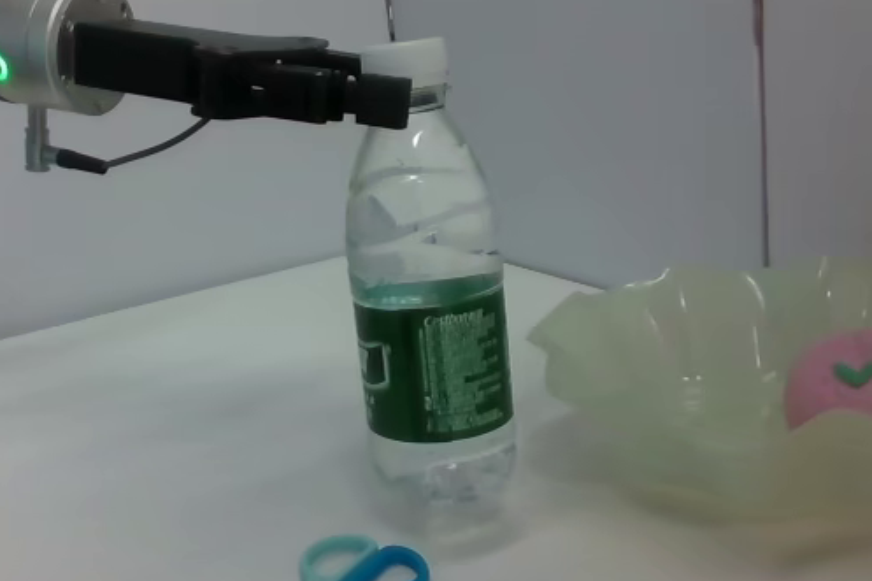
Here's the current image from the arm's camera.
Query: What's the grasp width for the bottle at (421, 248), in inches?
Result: 2.3
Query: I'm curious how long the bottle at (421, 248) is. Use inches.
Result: 7.9
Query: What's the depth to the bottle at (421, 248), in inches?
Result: 15.9
